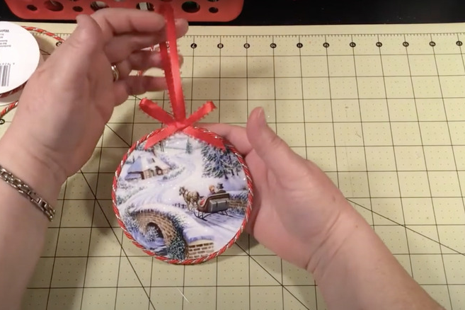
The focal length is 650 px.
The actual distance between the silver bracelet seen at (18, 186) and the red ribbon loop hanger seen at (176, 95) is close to 0.128 m.
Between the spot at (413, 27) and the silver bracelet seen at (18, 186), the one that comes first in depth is the silver bracelet seen at (18, 186).
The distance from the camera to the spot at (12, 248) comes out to 0.422 m.
